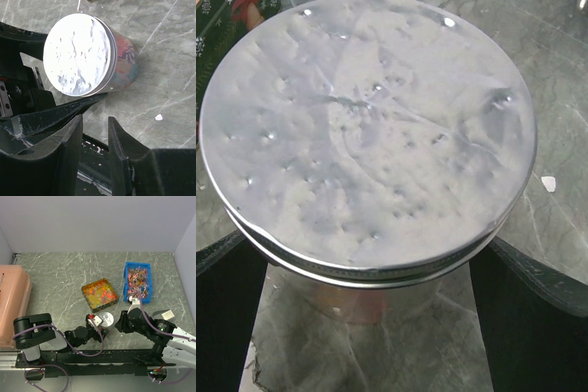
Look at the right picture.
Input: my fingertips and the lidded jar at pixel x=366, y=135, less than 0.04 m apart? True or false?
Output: false
